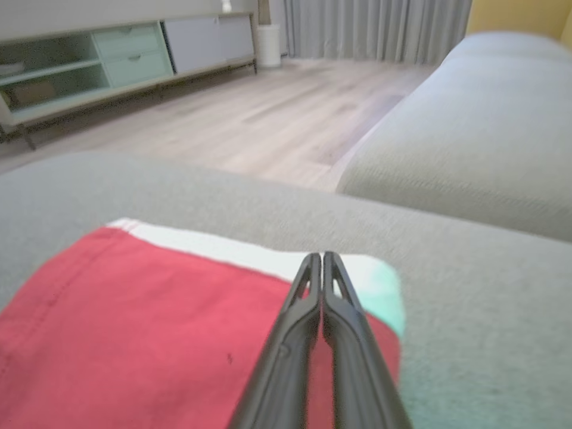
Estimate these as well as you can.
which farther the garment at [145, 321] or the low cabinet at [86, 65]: the low cabinet
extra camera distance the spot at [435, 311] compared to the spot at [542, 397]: 4.6 cm
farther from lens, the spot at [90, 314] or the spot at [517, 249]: the spot at [517, 249]
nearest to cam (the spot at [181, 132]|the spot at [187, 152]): the spot at [187, 152]
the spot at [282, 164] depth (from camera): 125.6 cm
